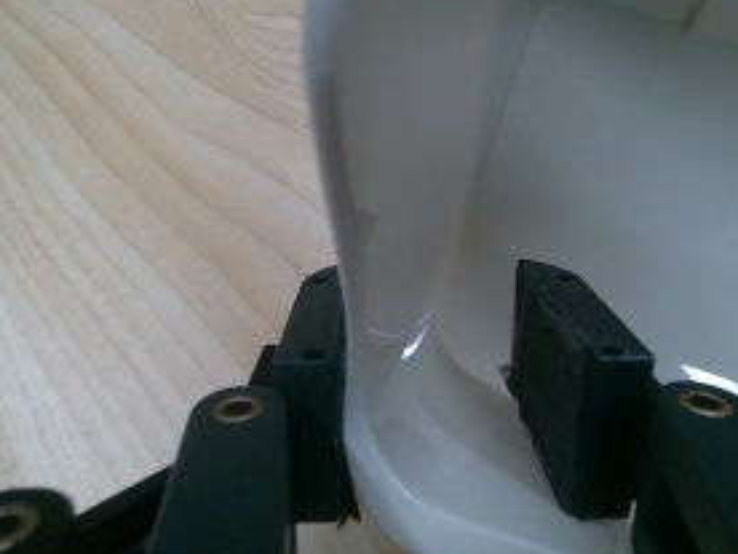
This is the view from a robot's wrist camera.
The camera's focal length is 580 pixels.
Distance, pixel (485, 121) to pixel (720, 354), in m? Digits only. 0.09
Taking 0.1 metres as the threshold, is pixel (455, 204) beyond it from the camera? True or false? True
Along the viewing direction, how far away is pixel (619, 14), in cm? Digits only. 18
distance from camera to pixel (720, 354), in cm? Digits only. 12
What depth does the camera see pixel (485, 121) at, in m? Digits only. 0.16
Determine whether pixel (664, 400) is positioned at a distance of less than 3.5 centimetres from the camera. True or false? False
